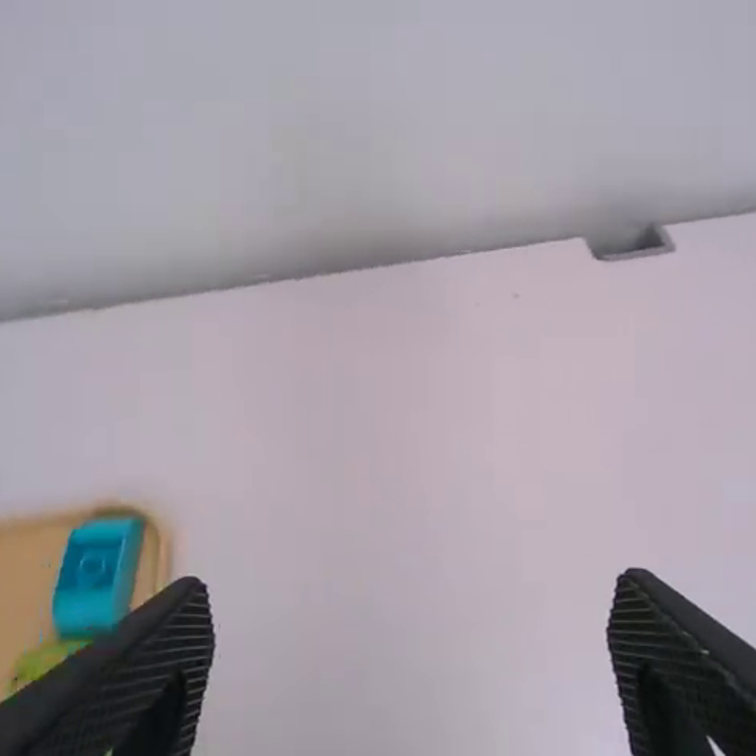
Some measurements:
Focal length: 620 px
- Measure how far the teal block is from the gripper's fingertips. Reply in plain English.
- 10.9 in from the fingertips.
